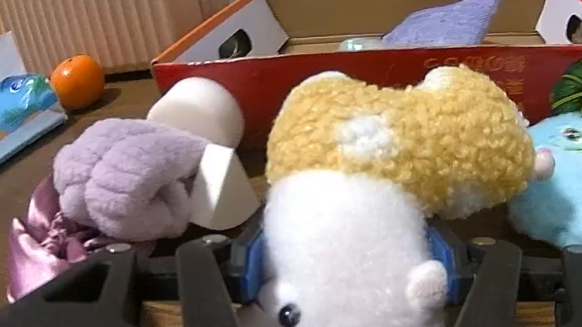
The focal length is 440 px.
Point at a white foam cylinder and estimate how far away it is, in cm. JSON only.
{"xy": [198, 105], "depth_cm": 24.8}
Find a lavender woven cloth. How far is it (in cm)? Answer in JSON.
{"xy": [461, 22], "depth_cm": 29.2}
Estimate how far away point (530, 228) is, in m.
0.18
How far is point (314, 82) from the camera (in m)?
0.15
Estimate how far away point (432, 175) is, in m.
0.13
